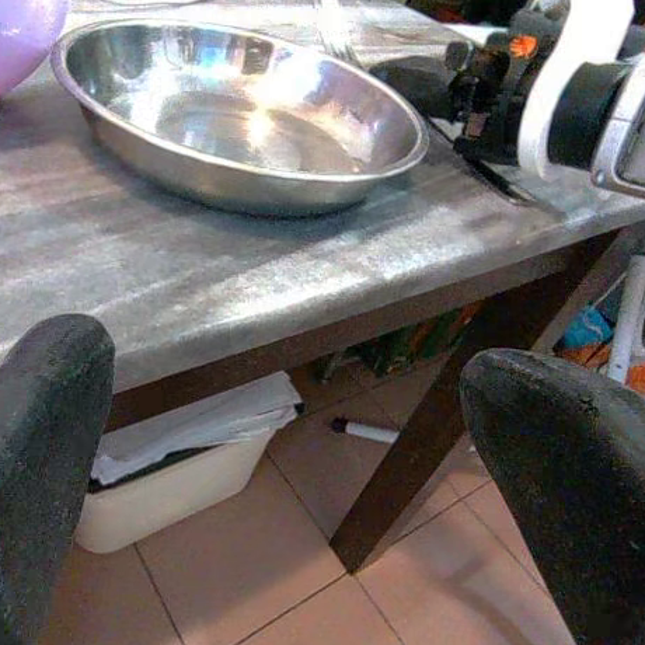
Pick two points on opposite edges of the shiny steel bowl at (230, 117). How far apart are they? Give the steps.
True span ≈ 14.5 cm
Edge pixels: (57, 74), (414, 164)
Span in the image = √((414 − 57)² + (164 − 74)²) = 368 px
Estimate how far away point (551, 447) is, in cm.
7.8
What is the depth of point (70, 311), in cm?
17.0
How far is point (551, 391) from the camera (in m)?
0.075
